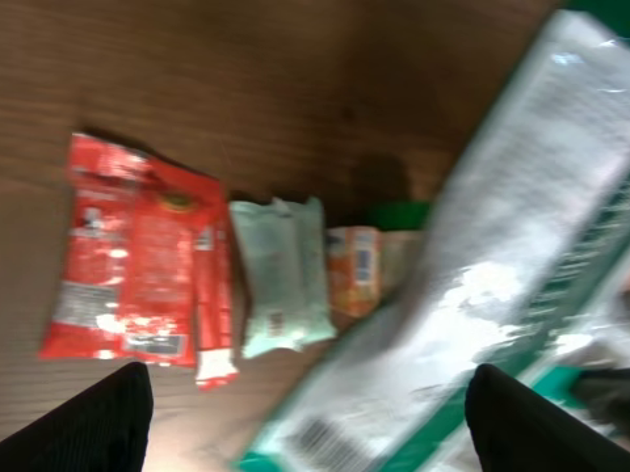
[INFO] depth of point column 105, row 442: 7.8 cm.
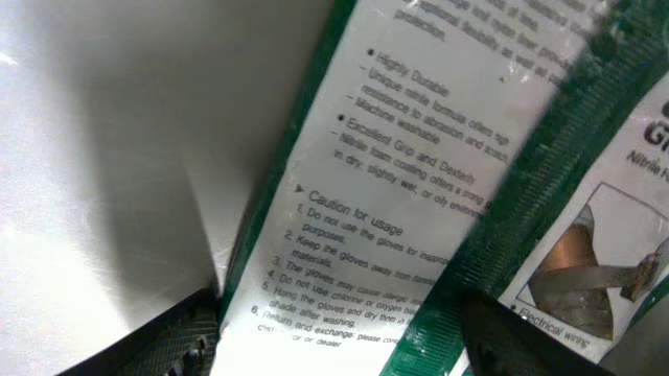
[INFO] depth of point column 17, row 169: 7.3 cm.
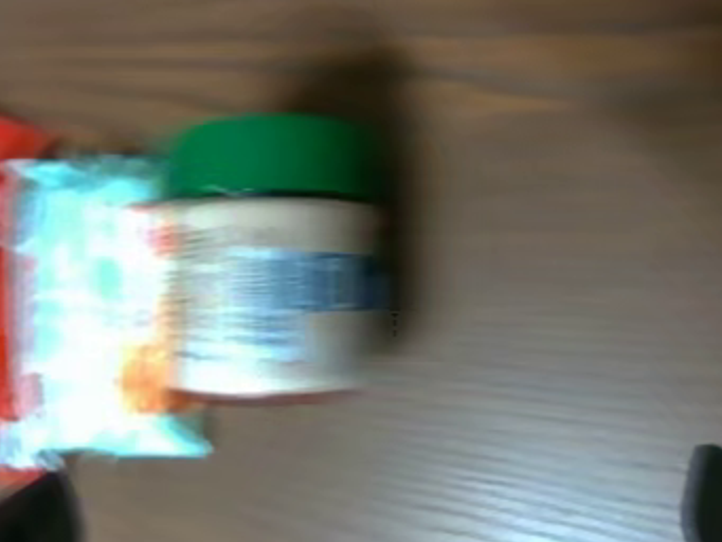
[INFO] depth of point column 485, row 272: 22.7 cm.
